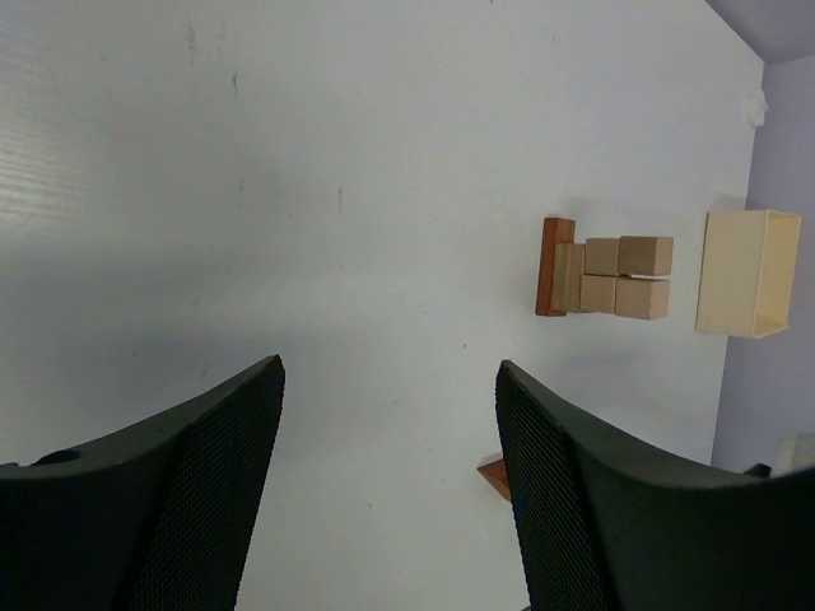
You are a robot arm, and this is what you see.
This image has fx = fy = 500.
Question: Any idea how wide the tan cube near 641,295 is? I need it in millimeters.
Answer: Around 38 mm

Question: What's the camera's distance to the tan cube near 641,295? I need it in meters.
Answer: Around 0.383 m

